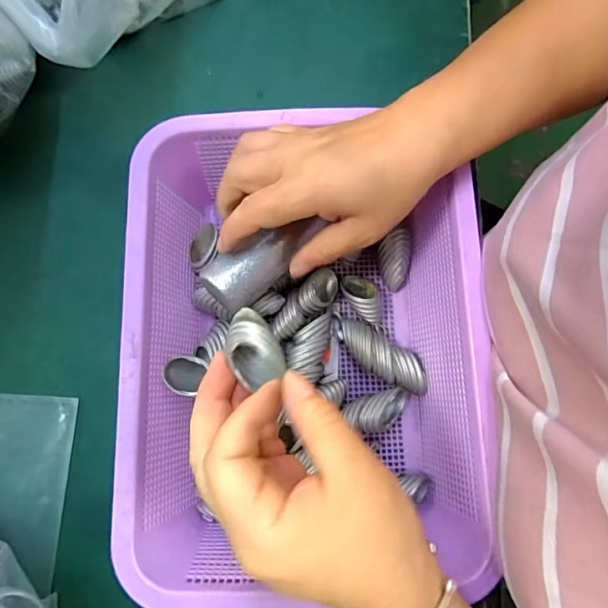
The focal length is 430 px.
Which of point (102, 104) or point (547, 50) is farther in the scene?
point (102, 104)

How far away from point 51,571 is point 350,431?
0.892 feet

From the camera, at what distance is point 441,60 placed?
0.40 meters

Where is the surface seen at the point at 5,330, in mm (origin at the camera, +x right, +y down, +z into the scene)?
(-240, 22, 349)

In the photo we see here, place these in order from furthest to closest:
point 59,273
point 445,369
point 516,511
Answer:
1. point 59,273
2. point 445,369
3. point 516,511

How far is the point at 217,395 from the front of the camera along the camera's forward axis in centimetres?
20.3

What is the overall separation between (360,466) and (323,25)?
39.1cm

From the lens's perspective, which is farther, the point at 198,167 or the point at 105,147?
the point at 105,147

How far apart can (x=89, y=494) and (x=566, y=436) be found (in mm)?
318

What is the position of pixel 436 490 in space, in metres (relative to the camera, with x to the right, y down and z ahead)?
(0.091, 0.128, 0.298)

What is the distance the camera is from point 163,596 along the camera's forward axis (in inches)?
9.30

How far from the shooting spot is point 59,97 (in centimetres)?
38.4

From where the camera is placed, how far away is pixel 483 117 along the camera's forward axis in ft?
0.80

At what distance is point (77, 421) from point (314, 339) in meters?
0.19

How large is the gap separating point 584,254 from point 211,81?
34.1 cm

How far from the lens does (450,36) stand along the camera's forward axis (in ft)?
1.29

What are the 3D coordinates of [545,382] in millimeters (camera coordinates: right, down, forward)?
(120, 39, 217)

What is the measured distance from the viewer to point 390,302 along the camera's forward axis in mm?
347

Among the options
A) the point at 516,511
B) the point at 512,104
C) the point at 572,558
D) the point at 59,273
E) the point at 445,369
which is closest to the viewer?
the point at 572,558

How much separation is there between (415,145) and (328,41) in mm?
220

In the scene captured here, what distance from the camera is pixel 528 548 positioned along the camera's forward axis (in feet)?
0.64

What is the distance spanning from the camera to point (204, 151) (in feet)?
1.02
